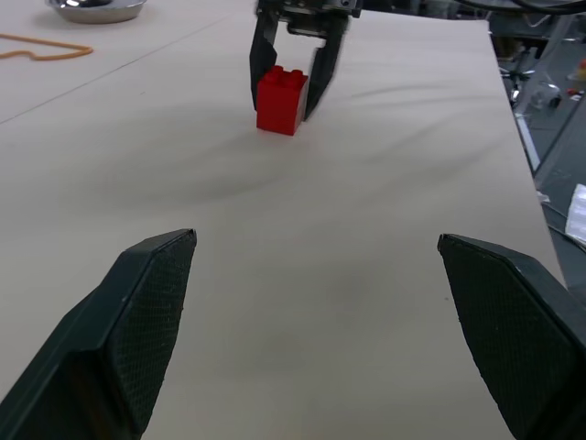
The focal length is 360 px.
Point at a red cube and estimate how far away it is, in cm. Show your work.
Position in the image: (280, 99)
Edges: (275, 132), (285, 70)
Size in the image = √((285 − 275)² + (132 − 70)²) = 63 px
Physical size ≈ 4.9 cm
Depth = focal length × physical size ÷ size in the image = 360 × 4.9 ÷ 63 = 28.0 cm
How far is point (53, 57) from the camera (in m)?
0.425
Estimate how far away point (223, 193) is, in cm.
23.2
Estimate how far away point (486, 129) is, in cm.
32.5
